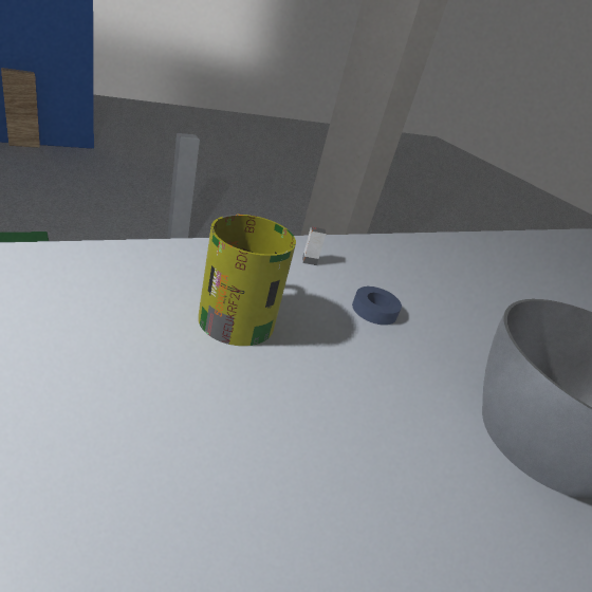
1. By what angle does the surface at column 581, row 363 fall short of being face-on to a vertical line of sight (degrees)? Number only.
75
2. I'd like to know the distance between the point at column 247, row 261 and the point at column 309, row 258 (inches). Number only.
10.0
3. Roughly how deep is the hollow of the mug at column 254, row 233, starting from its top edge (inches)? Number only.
4.4
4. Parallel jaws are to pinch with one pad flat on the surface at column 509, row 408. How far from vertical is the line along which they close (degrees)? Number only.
75
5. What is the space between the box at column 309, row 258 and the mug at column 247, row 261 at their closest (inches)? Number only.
5.0
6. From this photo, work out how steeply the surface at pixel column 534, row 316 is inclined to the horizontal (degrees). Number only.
83
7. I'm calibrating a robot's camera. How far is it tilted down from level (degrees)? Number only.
32
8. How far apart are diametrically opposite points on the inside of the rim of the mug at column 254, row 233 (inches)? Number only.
3.3
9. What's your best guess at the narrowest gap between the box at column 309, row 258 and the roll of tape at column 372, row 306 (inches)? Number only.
3.5
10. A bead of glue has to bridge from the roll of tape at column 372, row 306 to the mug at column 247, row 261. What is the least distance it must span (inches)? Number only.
4.8
